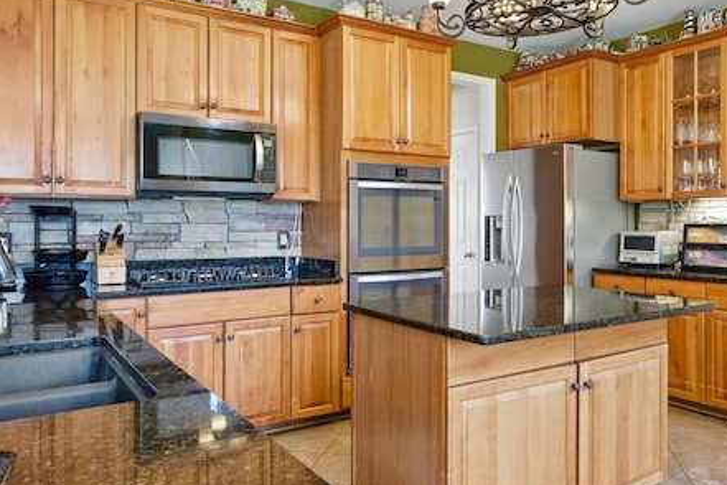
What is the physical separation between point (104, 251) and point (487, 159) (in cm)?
289

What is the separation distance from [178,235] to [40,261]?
2.53 ft

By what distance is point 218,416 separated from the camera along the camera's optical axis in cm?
98

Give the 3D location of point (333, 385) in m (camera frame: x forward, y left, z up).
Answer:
(3.67, 0.17, -0.86)

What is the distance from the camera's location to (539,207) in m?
4.35

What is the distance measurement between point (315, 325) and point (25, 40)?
2.12 m

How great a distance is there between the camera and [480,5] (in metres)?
2.18

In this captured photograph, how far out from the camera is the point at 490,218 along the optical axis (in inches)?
187

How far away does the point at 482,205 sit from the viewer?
4.88m

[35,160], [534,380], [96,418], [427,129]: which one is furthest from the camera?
[427,129]

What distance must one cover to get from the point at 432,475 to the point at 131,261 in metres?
2.43

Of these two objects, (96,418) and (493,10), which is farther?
(493,10)

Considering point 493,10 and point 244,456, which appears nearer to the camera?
point 244,456

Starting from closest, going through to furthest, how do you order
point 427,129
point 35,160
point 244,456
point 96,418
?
point 244,456
point 96,418
point 35,160
point 427,129

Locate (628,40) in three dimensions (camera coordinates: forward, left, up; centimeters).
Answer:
(461, -215, 164)

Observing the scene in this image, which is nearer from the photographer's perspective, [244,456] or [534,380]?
[244,456]

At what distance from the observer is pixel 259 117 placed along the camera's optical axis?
12.2 ft

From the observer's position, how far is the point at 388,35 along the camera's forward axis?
3.80 m

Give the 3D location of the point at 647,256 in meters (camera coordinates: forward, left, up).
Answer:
(4.09, -2.02, -0.10)

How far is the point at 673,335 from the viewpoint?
3.78 meters

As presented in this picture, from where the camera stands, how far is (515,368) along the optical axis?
2.02 m

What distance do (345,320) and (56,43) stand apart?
216 centimetres

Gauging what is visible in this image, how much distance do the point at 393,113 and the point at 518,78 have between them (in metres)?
1.63
